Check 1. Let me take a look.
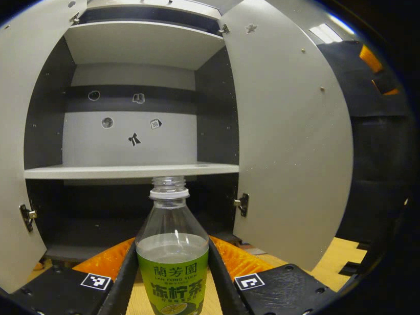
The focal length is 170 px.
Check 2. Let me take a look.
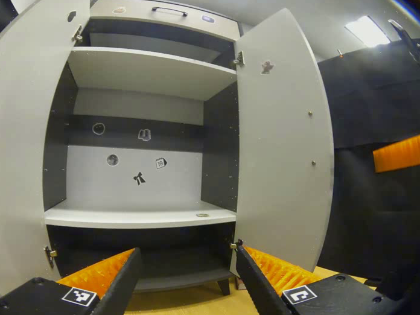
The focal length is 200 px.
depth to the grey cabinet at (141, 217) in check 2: 41 centimeters.
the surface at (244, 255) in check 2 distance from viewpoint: 13 centimeters.
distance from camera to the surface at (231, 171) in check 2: 54 centimeters.
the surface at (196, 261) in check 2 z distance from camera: 53 centimeters.
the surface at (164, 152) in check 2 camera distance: 67 centimeters.
